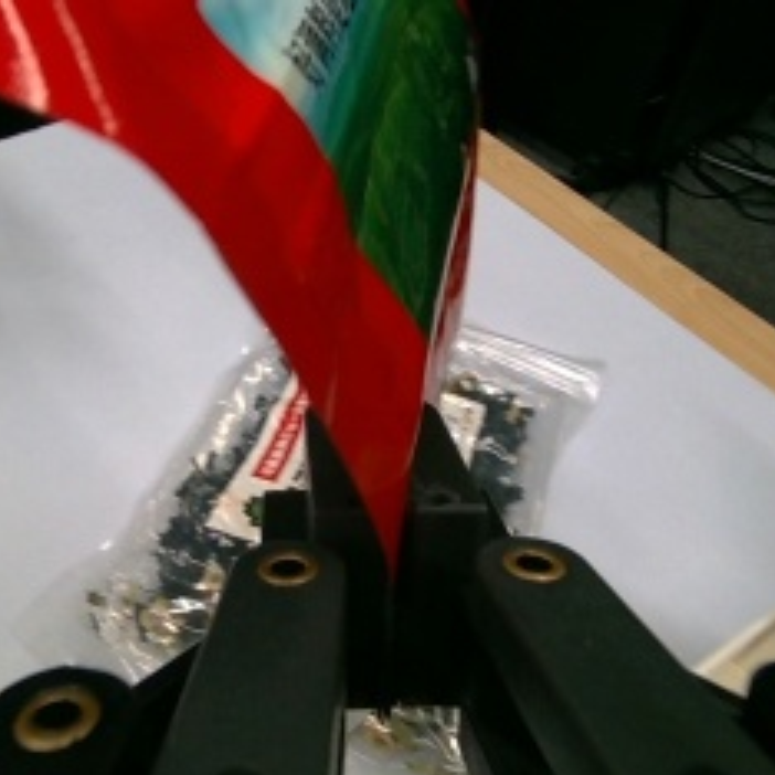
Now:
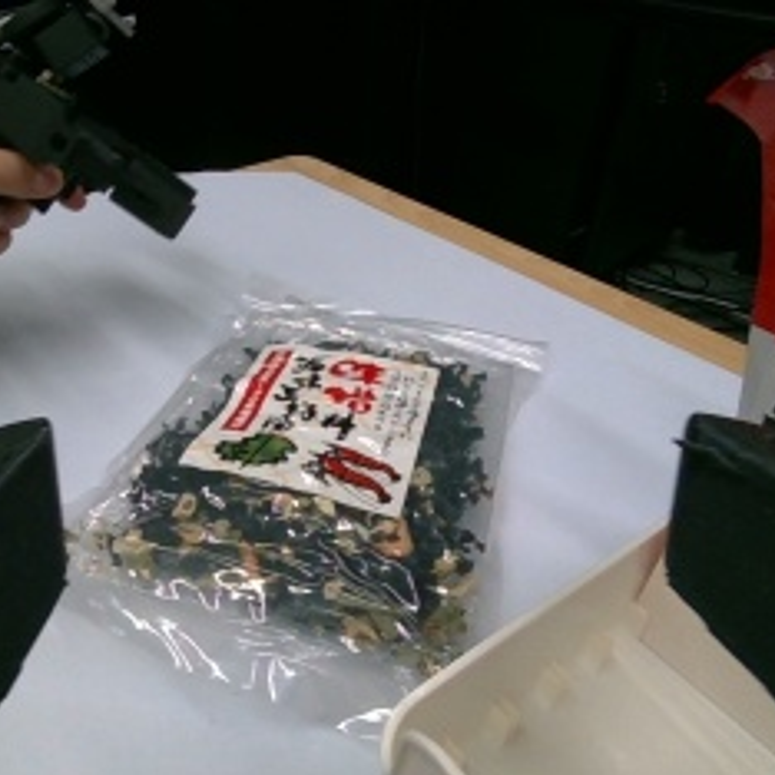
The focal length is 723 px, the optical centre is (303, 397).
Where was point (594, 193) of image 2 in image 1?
[682, 60]
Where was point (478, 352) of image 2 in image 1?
[527, 374]
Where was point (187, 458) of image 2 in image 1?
[215, 520]
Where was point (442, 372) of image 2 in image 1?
[487, 409]
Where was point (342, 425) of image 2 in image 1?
hidden
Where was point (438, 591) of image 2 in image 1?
hidden
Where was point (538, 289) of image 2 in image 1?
[602, 280]
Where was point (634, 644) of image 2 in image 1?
hidden
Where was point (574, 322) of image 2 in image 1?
[636, 330]
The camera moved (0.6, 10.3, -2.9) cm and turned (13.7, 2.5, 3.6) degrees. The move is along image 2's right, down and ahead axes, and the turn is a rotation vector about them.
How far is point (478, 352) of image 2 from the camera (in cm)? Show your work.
Same point in image 1: (527, 374)
Lens distortion: small
With the camera's turn undone = (527, 374) rotated by (-13.7, -2.5, -3.6) degrees = (500, 535)
Parallax in y = 535 - 352 = 183 px
Pixels from centre = 535 - 397 = 138 px
Depth = (focal length · move down - pixels from centre · move ahead) / parallax = (723 · 10.3 - 138 · (-2.9)) / 183 = (7446.9 - (-400.2)) / 183 = 7847.1 / 183 = 42.9 cm
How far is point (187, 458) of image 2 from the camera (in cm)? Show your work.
Same point in image 1: (215, 520)
Lens distortion: small
With the camera's turn undone = (215, 520) rotated by (-13.7, -2.5, -3.6) degrees = (189, 718)
Parallax in y = 718 - 458 = 260 px
Pixels from centre = 718 - 397 = 321 px
Depth = (focal length · move down - pixels from centre · move ahead) / parallax = (723 · 10.3 - 321 · (-2.9)) / 260 = (7446.9 - (-930.9)) / 260 = 8377.8 / 260 = 32.2 cm
